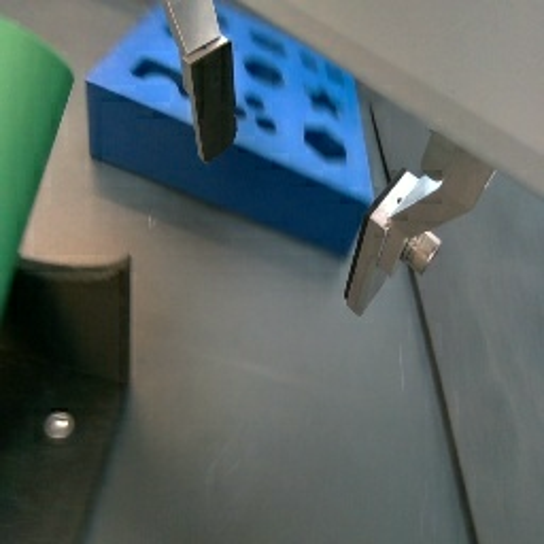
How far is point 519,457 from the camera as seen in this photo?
0.644 feet

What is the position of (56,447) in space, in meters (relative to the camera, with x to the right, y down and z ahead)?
(-0.097, 0.061, 0.152)

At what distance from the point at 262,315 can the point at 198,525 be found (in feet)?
0.357

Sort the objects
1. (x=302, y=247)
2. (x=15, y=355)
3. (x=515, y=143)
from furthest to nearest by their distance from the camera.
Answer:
(x=302, y=247)
(x=15, y=355)
(x=515, y=143)

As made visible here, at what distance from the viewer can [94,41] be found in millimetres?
368

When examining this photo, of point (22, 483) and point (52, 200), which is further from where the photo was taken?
point (52, 200)

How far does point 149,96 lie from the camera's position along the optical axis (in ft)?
0.817

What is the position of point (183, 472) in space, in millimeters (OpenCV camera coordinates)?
(-42, 78, 170)

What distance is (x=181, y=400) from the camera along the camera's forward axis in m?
0.189

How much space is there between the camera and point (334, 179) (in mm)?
265

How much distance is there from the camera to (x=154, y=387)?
18.8 centimetres

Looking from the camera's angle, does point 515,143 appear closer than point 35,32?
Yes

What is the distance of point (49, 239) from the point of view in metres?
0.218

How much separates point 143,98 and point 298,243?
150 millimetres

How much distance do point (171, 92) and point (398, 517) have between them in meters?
0.271

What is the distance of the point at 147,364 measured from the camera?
194mm

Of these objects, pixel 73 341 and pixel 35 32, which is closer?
pixel 73 341

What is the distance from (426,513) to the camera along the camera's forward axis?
0.196m

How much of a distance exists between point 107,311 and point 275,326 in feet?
0.394

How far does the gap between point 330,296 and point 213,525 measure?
15.4cm

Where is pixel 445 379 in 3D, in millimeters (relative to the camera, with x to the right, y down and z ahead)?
(133, 60, 244)

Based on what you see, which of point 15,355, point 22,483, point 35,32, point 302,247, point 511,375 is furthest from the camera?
point 35,32

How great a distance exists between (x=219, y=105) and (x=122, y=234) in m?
0.129
